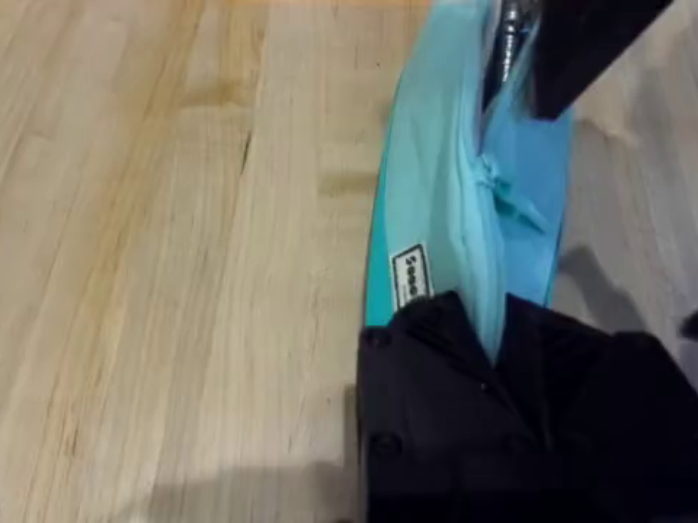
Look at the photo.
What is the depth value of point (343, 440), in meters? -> around 0.241m
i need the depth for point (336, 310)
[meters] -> around 0.268m
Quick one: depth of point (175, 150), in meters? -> around 0.313m
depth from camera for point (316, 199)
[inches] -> around 11.7in
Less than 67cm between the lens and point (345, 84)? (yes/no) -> yes
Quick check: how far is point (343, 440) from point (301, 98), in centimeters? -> around 20.5cm
